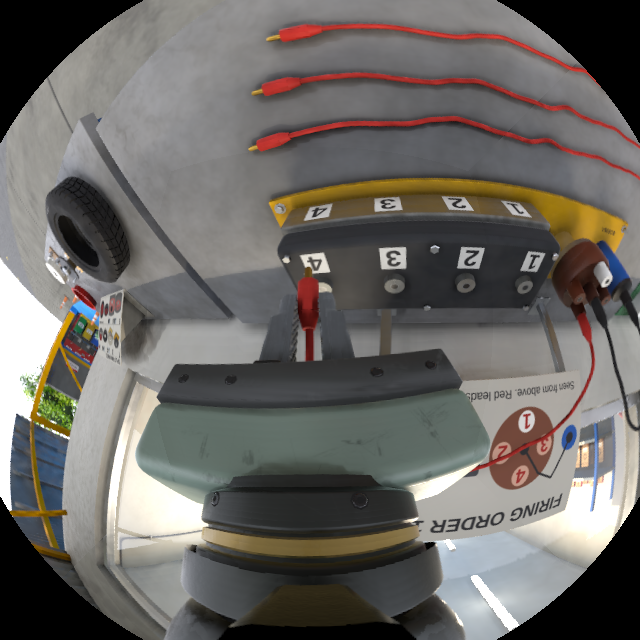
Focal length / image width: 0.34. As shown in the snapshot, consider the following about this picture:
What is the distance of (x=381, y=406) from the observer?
59 millimetres

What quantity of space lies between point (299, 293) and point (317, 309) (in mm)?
19

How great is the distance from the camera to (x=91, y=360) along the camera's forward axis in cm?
502.6

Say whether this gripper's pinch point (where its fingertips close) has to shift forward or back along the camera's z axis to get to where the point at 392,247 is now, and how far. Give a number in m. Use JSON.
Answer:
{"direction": "forward", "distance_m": 0.031}

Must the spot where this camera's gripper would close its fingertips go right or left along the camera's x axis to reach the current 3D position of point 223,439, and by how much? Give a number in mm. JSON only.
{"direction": "left", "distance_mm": 18}

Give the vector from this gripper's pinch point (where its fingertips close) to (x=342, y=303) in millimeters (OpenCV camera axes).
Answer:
(38, -10, 119)

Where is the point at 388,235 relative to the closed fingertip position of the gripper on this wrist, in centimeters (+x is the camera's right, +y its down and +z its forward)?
(7.3, -6.8, 2.7)

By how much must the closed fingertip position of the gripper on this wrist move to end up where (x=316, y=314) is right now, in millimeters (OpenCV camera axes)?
(6, 8, -8)

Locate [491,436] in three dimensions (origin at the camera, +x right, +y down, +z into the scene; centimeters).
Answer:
(26.5, 18.0, 23.3)

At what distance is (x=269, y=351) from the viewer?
10.3cm

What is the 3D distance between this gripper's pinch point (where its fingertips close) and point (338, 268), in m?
0.086

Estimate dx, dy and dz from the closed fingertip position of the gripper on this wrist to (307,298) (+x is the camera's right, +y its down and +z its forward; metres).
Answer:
(0.000, -0.004, -0.006)

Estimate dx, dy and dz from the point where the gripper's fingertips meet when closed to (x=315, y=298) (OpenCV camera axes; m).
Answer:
(0.005, -0.004, -0.004)

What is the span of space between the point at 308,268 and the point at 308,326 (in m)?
0.052

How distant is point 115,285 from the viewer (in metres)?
0.612

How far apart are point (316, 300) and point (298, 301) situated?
0.044 feet

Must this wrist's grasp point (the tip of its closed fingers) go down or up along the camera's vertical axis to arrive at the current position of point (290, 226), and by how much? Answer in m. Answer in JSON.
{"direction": "up", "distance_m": 0.098}

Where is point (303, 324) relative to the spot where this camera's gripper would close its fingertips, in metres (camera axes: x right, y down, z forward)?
(-0.003, 0.015, -0.011)

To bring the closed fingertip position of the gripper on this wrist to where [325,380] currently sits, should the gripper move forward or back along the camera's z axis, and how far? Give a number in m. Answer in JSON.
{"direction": "back", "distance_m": 0.094}

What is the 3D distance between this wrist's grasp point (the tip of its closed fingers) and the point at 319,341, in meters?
0.367
